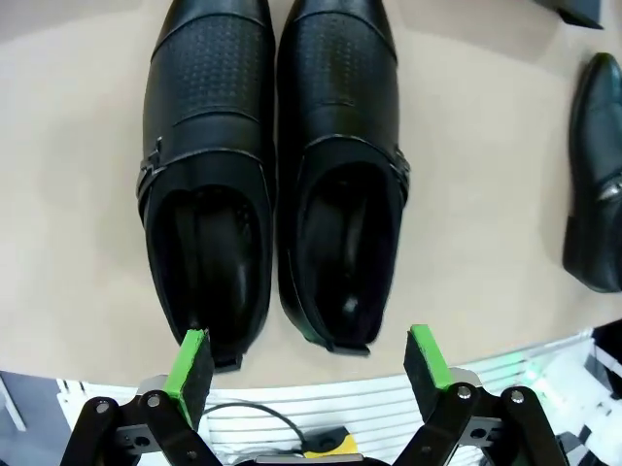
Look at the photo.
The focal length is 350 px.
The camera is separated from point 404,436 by 0.562 m.
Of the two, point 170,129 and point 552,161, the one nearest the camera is point 170,129.
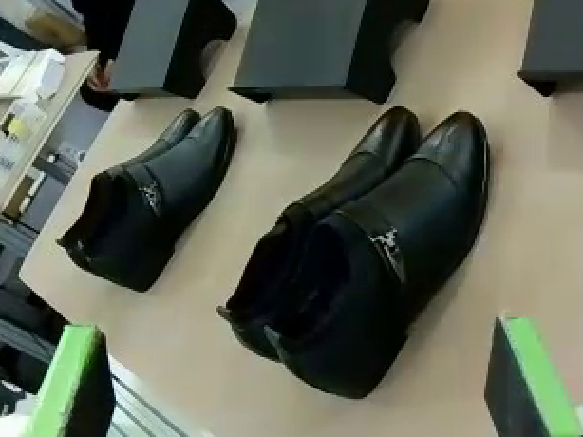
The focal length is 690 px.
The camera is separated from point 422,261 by 0.539 m.
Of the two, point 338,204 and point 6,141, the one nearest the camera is point 338,204.
